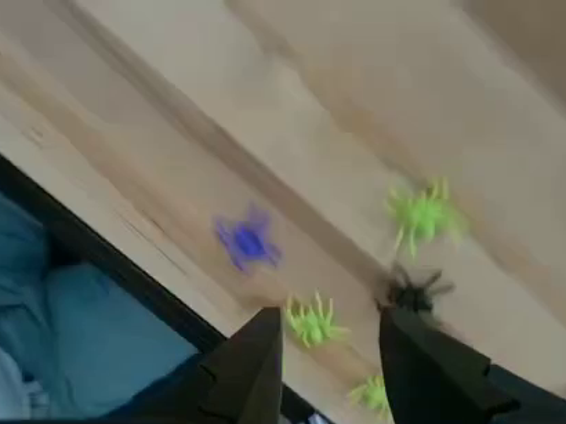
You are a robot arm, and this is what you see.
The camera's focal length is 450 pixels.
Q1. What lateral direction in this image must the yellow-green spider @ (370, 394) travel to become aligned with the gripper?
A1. left

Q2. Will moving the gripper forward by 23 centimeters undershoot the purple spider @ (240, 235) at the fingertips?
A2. no

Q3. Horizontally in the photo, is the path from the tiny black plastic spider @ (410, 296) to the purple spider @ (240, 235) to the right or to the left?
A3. left

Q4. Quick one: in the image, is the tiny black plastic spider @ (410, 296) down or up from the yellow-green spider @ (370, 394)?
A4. up

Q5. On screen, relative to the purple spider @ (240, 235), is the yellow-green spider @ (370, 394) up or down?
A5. down

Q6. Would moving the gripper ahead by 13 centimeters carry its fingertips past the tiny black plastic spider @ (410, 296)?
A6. yes

